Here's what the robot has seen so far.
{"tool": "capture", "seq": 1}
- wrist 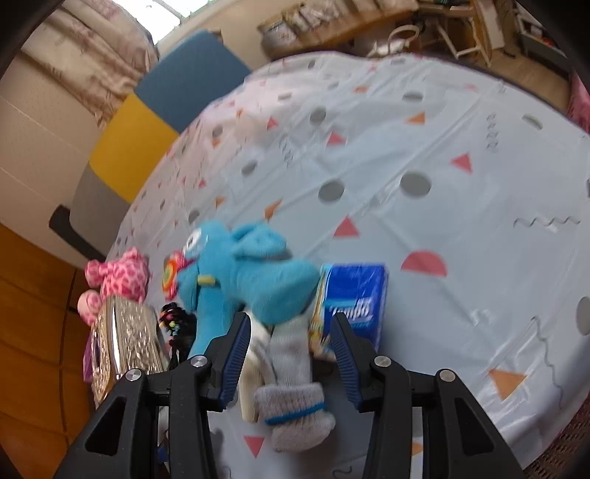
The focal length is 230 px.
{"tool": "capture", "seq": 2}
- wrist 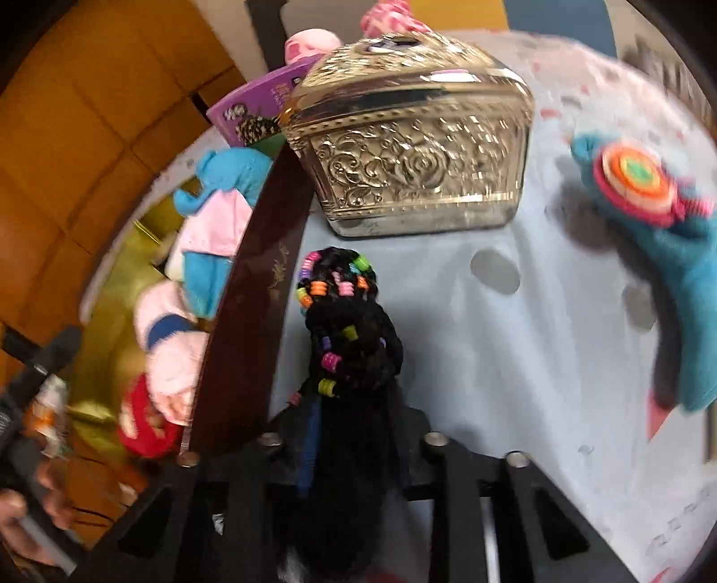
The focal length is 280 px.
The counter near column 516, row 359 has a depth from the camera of 113 mm.
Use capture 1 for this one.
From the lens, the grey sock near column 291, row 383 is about 139 mm away.
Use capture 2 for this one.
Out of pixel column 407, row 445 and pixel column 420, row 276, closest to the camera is pixel column 407, row 445.
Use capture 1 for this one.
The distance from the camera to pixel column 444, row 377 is 62 mm.
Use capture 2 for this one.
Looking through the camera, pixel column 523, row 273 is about 131 mm away.
